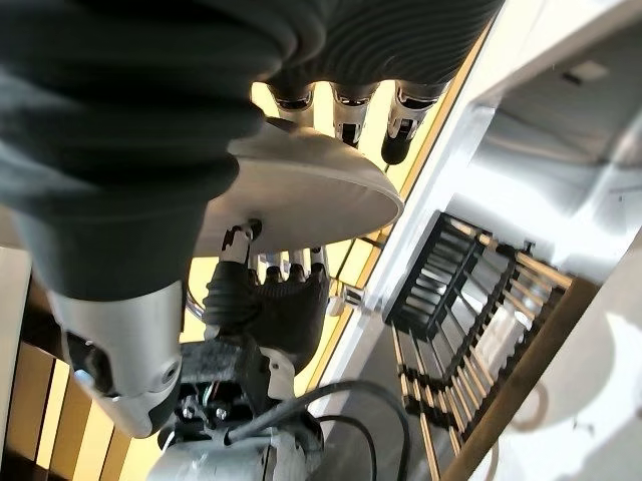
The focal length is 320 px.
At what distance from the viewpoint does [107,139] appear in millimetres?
49

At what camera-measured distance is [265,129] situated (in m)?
0.109

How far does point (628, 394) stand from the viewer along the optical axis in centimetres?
18.8

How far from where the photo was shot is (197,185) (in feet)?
0.201

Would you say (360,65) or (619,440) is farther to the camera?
(619,440)

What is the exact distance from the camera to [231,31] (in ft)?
0.151

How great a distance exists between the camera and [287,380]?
20.5cm

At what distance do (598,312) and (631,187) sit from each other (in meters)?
0.279

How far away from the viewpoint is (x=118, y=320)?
8.4 cm

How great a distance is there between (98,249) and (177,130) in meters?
0.030

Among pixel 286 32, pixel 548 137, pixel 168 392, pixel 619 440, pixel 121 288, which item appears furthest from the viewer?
pixel 548 137

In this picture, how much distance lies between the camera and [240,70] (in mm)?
51

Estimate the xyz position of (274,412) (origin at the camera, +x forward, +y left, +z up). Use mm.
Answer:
(181, 18, -89)

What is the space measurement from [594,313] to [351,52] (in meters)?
0.262

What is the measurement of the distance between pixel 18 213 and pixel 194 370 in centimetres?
13.4

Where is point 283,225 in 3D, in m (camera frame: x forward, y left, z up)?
(0.239, 0.017, 0.023)

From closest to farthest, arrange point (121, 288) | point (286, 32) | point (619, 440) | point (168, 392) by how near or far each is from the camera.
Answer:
1. point (286, 32)
2. point (121, 288)
3. point (168, 392)
4. point (619, 440)

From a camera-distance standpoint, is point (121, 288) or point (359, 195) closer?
point (121, 288)

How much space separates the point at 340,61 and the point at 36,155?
0.069m

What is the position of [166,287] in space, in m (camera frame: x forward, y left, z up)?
(0.084, 0.037, -0.008)

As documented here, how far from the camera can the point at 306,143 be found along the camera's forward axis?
0.388 feet

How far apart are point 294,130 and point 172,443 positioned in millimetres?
193

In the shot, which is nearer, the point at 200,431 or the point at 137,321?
the point at 137,321
